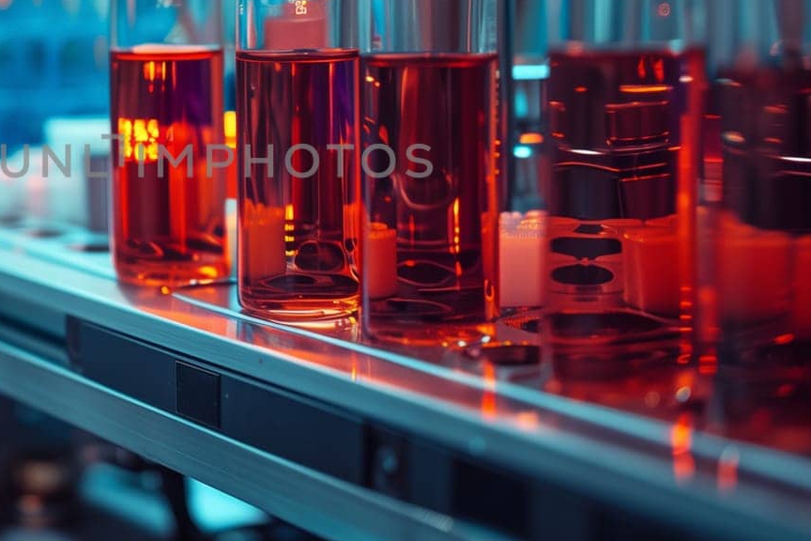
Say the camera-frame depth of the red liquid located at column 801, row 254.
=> 29.4 cm
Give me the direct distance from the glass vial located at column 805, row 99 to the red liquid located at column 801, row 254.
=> 2.0 cm
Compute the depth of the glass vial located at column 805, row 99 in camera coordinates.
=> 29.2 cm
